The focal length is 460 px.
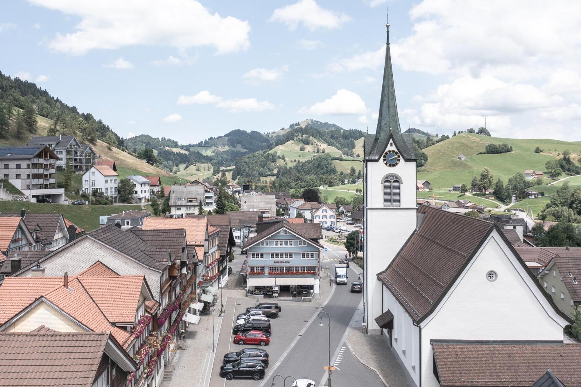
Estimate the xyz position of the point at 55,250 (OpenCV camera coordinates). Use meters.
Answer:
(-14.71, 3.59, 28.97)

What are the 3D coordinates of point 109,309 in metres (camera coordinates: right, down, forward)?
(-8.75, 5.58, 22.31)

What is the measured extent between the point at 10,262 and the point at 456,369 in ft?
102

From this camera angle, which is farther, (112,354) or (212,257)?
(212,257)

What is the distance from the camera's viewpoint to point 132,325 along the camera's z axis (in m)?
22.5

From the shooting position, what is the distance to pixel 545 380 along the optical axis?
16.0 metres

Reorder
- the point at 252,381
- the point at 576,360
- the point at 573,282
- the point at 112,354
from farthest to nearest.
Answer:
the point at 573,282
the point at 252,381
the point at 576,360
the point at 112,354

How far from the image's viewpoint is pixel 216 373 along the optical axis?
32.9m

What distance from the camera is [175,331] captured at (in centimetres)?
3591

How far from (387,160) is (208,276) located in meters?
24.7

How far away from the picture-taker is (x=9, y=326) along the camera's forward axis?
18016mm

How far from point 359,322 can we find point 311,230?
2477cm

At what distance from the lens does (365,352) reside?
36750 mm

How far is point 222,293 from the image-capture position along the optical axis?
190ft

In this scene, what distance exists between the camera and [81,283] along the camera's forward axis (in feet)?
76.3

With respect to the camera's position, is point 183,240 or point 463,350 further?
point 183,240

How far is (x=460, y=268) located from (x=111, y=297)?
19.3m

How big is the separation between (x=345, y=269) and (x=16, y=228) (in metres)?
40.8

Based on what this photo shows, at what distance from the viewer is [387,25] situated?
142 ft

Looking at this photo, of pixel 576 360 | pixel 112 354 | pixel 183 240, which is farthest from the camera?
pixel 183 240

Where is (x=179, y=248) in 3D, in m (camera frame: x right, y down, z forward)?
(-8.82, 4.37, 36.91)

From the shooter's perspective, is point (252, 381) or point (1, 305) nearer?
point (1, 305)

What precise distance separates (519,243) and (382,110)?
133ft
